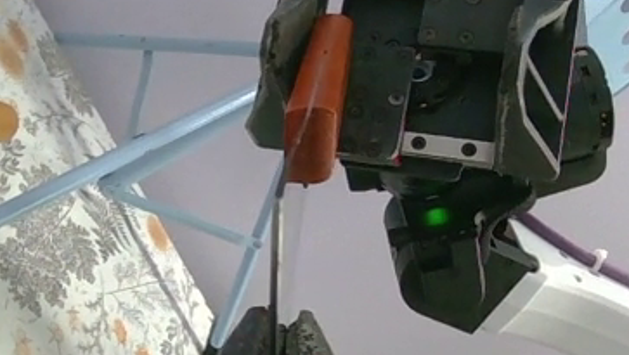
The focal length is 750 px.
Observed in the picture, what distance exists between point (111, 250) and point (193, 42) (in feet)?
0.663

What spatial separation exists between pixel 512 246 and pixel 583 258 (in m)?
0.065

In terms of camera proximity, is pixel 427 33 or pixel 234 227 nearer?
pixel 427 33

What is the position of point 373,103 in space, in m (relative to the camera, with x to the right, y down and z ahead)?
(0.023, -0.029, 0.303)

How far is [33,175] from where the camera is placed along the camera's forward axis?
23.15 inches

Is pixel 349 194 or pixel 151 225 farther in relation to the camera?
pixel 349 194

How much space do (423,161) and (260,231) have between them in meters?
0.499

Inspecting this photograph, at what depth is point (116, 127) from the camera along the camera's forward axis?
0.765 m

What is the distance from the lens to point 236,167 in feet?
2.686

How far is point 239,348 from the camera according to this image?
0.375 ft

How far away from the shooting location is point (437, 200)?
1.322ft

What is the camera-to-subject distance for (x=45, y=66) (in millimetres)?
686

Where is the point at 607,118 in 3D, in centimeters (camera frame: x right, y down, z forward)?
(14.6, -2.9, 37.9)

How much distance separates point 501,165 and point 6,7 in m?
0.539

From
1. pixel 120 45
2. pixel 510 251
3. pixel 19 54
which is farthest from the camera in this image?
pixel 120 45

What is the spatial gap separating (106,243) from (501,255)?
1.251 feet

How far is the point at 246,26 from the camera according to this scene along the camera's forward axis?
760 millimetres

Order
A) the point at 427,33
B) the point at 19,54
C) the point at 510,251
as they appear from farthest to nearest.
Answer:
the point at 19,54
the point at 510,251
the point at 427,33

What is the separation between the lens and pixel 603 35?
0.653m

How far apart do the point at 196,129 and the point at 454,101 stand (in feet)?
0.903

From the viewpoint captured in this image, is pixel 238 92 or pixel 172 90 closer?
pixel 238 92

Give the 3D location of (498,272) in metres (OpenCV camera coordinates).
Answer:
(0.101, 0.053, 0.412)

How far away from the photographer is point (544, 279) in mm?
423
